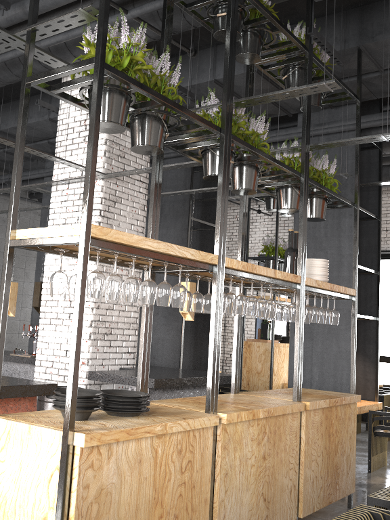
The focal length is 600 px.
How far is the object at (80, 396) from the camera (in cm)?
320.9
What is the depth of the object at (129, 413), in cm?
347.1
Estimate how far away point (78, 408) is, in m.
3.166
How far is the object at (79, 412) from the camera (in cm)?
320.1
